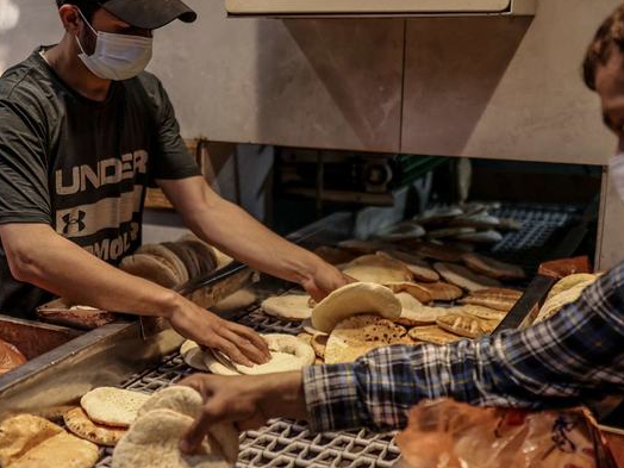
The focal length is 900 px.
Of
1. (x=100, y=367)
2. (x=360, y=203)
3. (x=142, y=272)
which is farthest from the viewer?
(x=360, y=203)

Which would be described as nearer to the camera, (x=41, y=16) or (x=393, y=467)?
(x=393, y=467)

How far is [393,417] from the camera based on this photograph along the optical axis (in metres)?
1.56

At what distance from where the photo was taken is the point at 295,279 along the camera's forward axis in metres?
2.54

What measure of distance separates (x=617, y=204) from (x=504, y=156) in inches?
13.9

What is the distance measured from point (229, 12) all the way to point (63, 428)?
1.45 meters

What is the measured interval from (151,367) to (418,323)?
70cm

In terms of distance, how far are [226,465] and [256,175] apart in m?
2.35

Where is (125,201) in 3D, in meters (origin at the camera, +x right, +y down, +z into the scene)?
(-0.55, -0.10, 2.63)

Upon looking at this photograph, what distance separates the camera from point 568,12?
110 inches

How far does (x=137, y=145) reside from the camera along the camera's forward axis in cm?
262

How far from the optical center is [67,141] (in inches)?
92.5

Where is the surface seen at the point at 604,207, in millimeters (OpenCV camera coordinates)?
(873, -81, 2910)

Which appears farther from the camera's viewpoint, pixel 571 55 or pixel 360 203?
pixel 360 203

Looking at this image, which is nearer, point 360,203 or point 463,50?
point 463,50

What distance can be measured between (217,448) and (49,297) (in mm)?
1101

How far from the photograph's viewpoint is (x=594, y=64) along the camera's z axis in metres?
1.26

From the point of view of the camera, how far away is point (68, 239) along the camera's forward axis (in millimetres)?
2203

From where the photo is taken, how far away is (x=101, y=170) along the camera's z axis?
2.49 m

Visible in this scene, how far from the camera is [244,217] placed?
273cm

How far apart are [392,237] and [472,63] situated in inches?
30.6

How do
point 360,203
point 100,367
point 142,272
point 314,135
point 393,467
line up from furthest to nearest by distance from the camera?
point 360,203
point 314,135
point 142,272
point 100,367
point 393,467

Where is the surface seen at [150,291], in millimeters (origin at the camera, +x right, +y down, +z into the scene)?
(-367, 131, 2032)
